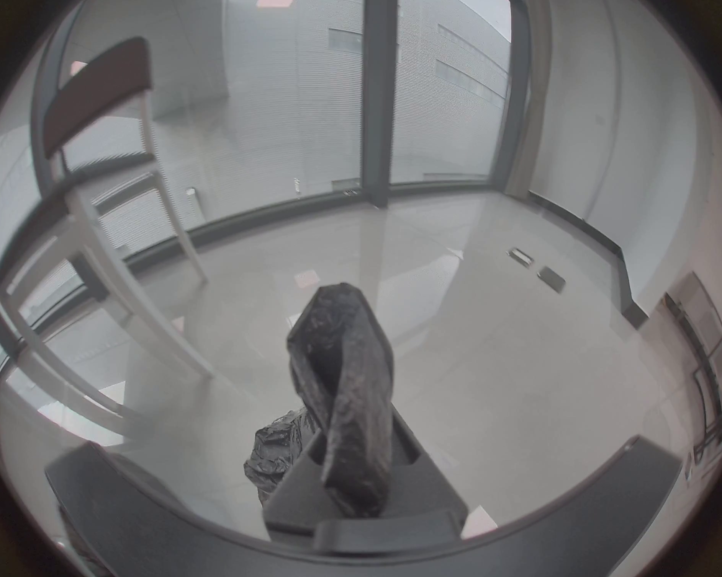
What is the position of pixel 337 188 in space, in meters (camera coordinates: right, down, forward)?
(-0.128, -0.545, 1.013)

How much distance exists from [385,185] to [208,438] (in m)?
1.157

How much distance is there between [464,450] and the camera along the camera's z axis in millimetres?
277

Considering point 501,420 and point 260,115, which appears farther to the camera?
point 260,115

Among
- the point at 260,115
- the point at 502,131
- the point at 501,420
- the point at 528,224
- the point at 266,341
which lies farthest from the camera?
the point at 502,131

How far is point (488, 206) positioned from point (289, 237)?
1340 millimetres

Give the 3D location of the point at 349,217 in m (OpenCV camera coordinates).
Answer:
(-0.058, -0.346, 0.929)

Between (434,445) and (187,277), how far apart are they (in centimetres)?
89.9

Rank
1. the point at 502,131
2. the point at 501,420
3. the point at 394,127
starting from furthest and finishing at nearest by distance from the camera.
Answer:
the point at 502,131, the point at 394,127, the point at 501,420

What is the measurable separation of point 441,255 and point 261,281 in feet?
2.110

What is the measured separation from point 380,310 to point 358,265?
7.94 inches

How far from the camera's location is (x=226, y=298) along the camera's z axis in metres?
0.533

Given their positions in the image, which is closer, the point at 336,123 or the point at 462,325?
the point at 462,325

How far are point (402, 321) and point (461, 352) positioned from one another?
0.165 metres

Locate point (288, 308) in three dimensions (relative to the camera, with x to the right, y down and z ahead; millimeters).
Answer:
(-196, 55, 516)

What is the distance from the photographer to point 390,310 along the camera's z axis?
0.520 meters

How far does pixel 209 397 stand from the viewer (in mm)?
328

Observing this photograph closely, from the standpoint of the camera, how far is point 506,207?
1.260 metres

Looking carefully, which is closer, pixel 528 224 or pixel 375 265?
pixel 375 265

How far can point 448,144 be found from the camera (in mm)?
1148

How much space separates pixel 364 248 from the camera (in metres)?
0.733

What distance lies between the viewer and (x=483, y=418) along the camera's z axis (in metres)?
0.315

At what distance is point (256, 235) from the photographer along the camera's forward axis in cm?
79.6
